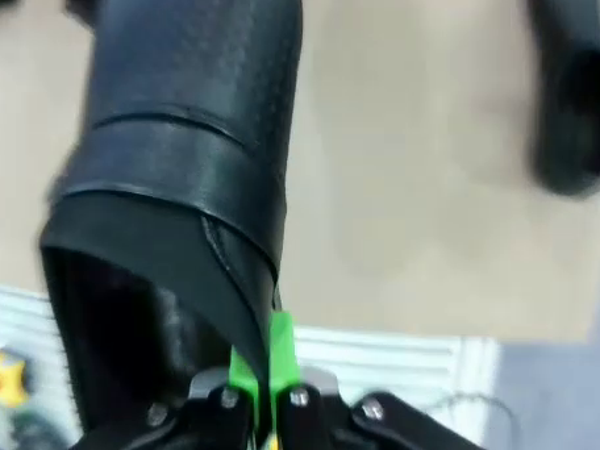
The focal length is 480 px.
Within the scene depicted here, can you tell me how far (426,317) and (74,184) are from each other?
414 millimetres

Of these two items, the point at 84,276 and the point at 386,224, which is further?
the point at 386,224

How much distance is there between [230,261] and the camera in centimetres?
11.1

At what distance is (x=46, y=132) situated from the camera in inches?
19.59

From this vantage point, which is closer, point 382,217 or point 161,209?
point 161,209

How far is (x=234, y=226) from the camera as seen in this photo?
0.112 m

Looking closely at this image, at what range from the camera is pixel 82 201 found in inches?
4.13

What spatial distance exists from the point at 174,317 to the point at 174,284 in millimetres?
51

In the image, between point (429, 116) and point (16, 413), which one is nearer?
point (429, 116)

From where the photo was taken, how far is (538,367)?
1.323m

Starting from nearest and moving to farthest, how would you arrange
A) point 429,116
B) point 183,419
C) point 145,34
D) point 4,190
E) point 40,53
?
point 183,419 < point 145,34 < point 429,116 < point 40,53 < point 4,190

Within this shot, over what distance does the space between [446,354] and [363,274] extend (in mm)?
230

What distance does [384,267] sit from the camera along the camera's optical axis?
1.517 feet

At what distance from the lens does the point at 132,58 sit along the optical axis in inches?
4.68

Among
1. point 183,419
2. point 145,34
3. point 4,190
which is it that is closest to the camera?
point 183,419

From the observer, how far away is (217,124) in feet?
0.380

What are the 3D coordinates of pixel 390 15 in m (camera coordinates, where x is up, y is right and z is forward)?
(0.196, 0.088, 0.416)

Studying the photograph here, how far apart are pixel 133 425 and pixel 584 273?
46.8 cm

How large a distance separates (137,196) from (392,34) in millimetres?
380

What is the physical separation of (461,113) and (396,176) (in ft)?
0.282

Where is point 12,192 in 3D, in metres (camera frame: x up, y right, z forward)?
(0.038, -0.357, 0.521)

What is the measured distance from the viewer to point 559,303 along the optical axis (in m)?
0.439

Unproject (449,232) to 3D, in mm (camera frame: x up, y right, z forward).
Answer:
(-8, 144, 446)
